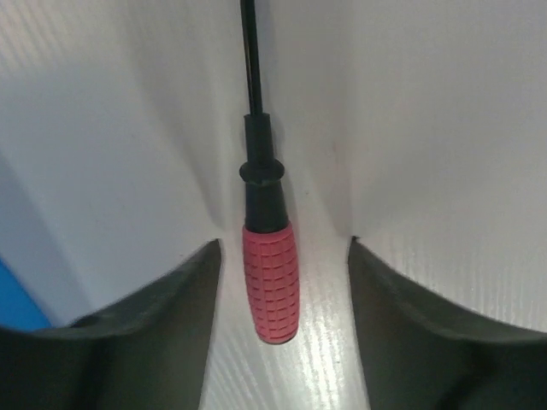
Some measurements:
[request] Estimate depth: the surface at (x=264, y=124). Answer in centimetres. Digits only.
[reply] 12.8
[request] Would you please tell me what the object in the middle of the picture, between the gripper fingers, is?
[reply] It is a slim tool-like object with a thin black shaft and a textured red and black handle.
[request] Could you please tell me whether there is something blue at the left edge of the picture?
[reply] Yes, part of something blue is visible at the left edge.
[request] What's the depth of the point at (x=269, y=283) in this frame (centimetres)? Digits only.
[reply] 14.7
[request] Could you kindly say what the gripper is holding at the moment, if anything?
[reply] Nothing, it appears open.
